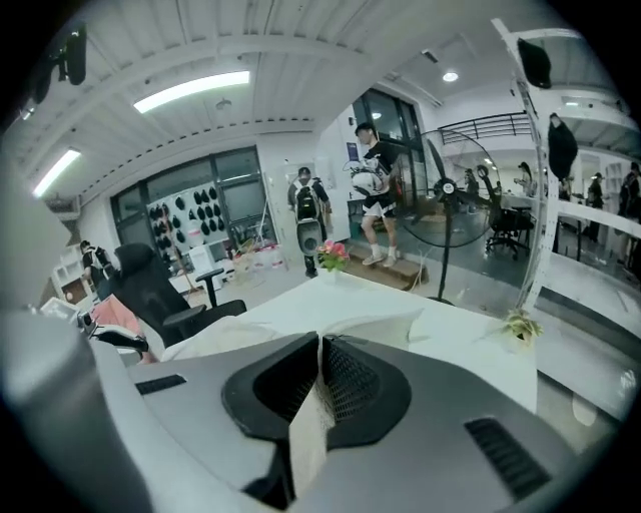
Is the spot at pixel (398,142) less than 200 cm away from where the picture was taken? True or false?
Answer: False
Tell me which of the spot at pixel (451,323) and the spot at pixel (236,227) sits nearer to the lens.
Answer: The spot at pixel (451,323)
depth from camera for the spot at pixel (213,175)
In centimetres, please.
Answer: About 243 cm
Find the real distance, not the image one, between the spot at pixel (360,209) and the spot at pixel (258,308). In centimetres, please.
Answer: About 347 cm
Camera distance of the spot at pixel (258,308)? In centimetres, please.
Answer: About 47 cm
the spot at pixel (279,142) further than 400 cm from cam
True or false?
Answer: False
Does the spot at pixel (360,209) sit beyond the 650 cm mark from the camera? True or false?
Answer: False
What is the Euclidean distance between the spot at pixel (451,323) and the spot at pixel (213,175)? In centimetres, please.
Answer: About 374 cm
